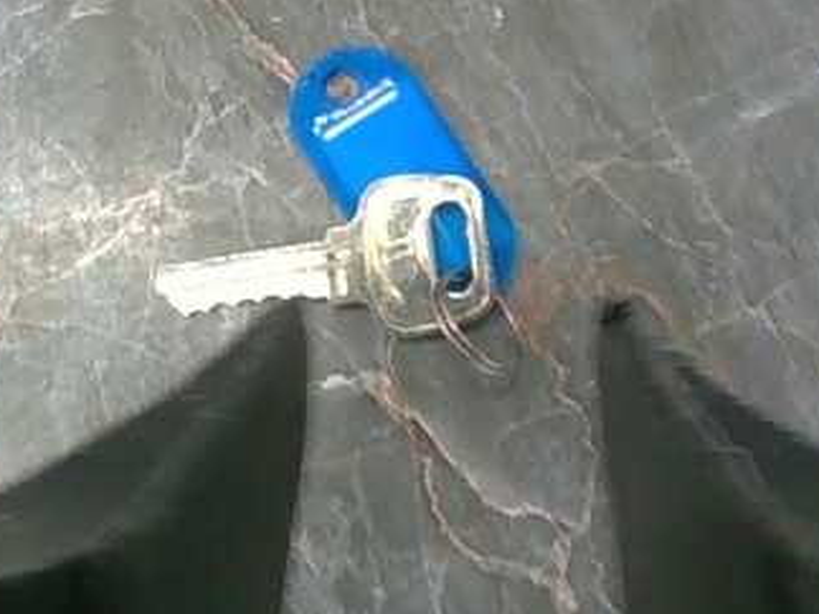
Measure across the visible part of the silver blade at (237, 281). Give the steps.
Real size ≈ 2.7 cm
Edges: (158, 291), (327, 270)
Size in pixels = √((327 - 158)² + (291 - 270)²) = 170 px
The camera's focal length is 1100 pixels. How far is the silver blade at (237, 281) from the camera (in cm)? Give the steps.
Depth = focal length × real size / size in pixels = 1100 × 2.7 / 170 = 17.5 cm
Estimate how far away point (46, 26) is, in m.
0.184
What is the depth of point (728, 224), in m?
0.179
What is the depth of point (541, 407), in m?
0.172
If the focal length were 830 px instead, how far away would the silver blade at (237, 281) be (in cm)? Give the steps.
Depth = focal length × real size / size in pixels = 830 × 2.7 / 170 = 13.2 cm
